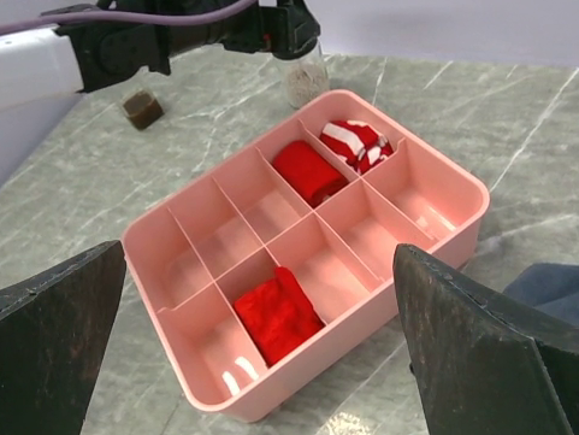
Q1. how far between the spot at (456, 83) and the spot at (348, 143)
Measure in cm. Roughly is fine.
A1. ~20 cm

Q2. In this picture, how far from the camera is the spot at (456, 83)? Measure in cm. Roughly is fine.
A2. Roughly 61 cm from the viewpoint.

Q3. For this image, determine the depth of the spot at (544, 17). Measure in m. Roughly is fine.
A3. Somewhere near 0.55 m.

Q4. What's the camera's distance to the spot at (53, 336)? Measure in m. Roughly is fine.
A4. Maybe 0.10 m.

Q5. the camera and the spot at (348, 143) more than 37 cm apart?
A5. Yep.

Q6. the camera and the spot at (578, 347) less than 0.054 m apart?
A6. Nope.

